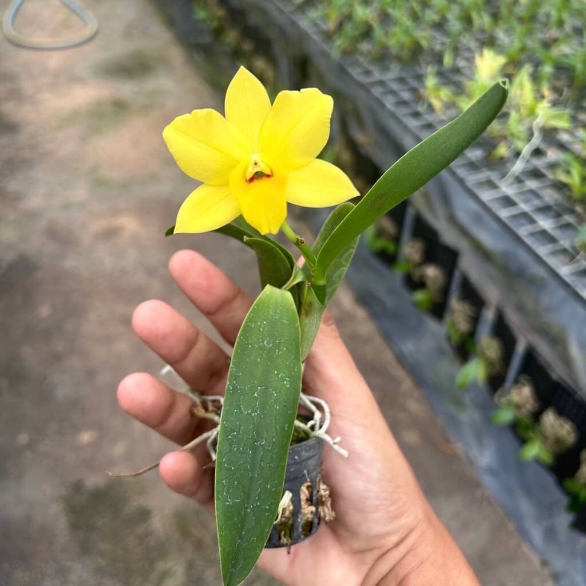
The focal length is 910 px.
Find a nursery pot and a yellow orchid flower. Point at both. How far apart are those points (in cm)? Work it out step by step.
Nursery pot: at (299, 491), depth ≈ 38.5 cm
Yellow orchid flower: at (256, 158), depth ≈ 33.1 cm
Difference in the image plane ≈ 13.3 cm
Depth difference = 38.5 − 33.1 = 5.4 cm
Distance = √(difference in the image plane² + depth difference²) = √(13.3² + 5.4²) = 14.4 cm
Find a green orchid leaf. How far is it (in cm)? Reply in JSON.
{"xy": [412, 175], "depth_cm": 31.7}
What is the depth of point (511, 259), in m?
0.518
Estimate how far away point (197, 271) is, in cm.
45.6
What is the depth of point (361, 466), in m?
0.418
